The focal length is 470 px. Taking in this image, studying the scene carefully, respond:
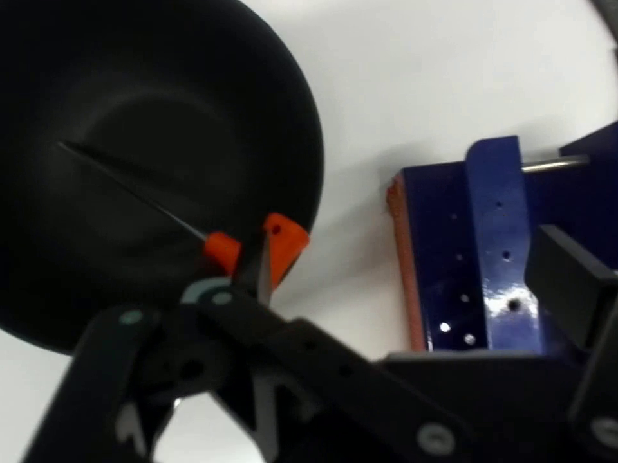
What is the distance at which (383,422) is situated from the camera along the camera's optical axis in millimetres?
68

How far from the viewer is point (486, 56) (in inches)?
12.79

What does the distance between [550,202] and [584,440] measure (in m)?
0.24

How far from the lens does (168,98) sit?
0.988 ft

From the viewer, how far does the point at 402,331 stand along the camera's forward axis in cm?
30.0

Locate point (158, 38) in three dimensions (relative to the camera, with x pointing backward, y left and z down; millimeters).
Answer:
(-268, 84, -108)

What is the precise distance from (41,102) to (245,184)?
0.394 ft

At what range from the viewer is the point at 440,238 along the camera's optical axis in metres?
0.23

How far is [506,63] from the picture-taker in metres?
0.32

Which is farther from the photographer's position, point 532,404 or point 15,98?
point 15,98

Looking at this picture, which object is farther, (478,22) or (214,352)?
(478,22)

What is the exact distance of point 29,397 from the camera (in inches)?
11.90

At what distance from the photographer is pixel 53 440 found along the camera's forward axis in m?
0.07

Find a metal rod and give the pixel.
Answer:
(553,164)

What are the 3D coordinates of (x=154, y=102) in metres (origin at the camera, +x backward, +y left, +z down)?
(-0.301, 0.096, -0.081)

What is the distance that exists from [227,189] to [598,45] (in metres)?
0.28

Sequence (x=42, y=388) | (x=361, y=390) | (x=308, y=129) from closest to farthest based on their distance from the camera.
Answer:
1. (x=361, y=390)
2. (x=308, y=129)
3. (x=42, y=388)

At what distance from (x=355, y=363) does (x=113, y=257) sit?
0.813ft
